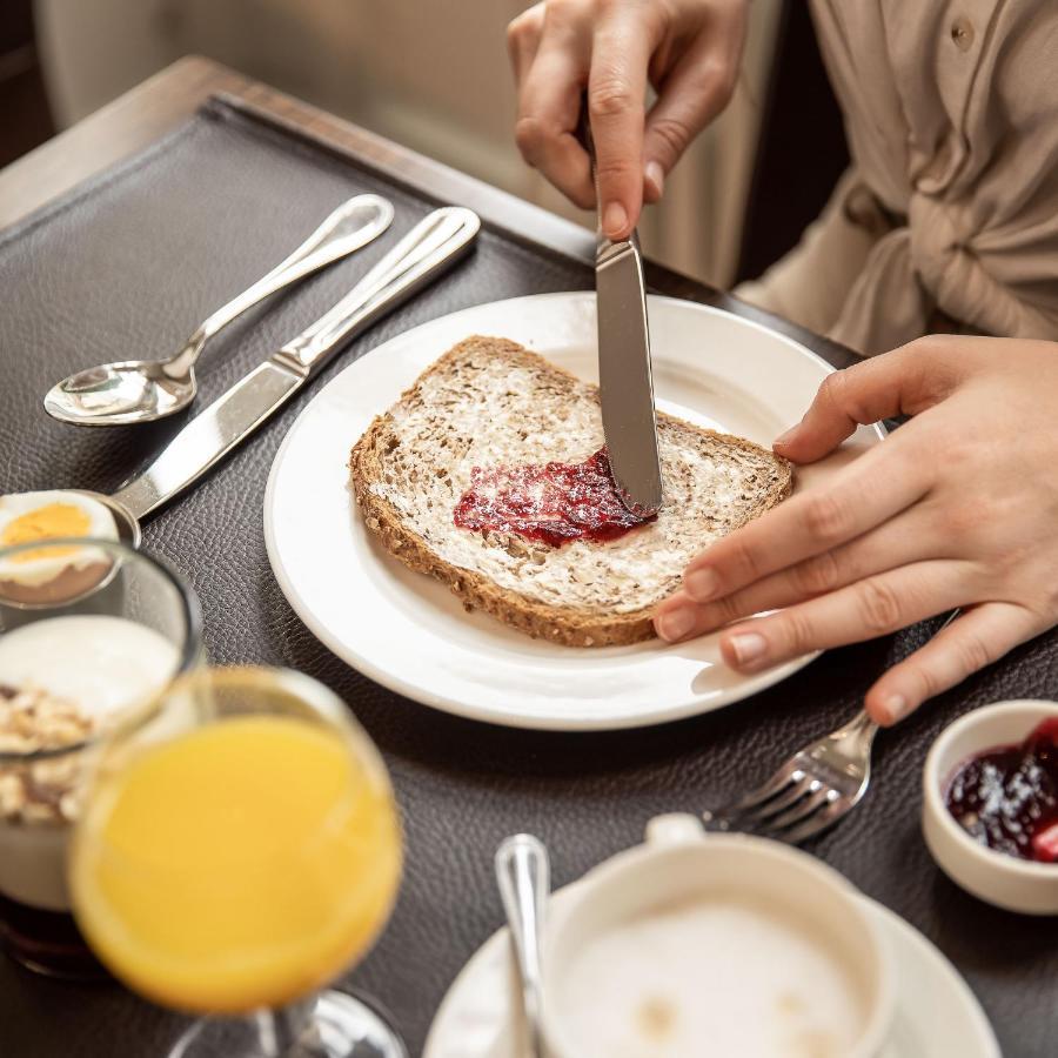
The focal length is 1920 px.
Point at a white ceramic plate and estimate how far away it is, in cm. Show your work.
Location: (481, 645)
Edge pixels: (307, 622), (829, 368)
Apparent size = √((829 − 307)² + (622 − 368)²) = 581 px
Actual size ≈ 19.5 cm
Distance from the camera = focal length × actual size ÷ apparent size = 1920 × 19.5 ÷ 581 = 64.4 cm
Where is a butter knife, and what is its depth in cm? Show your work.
Location: (625, 362)
Edge pixels: (583, 101), (643, 514)
Apparent size = √((643 − 583)² + (514 − 101)²) = 417 px
Actual size ≈ 15.1 cm
Distance from the camera = focal length × actual size ÷ apparent size = 1920 × 15.1 ÷ 417 = 69.5 cm
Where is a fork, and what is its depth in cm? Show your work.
Location: (809, 784)
Edge pixels: (717, 829), (957, 615)
Apparent size = √((957 − 717)² + (829 − 615)²) = 322 px
Actual size ≈ 9.6 cm
Distance from the camera = focal length × actual size ÷ apparent size = 1920 × 9.6 ÷ 322 = 57.2 cm
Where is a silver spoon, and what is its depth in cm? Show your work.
Location: (178, 372)
Edge pixels: (74, 423), (389, 205)
Apparent size = √((389 − 74)² + (423 − 205)²) = 383 px
Actual size ≈ 14.6 cm
Distance from the camera = focal length × actual size ÷ apparent size = 1920 × 14.6 ÷ 383 = 73.2 cm
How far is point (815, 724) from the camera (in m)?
0.597
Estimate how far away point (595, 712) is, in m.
0.584
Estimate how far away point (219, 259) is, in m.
0.793
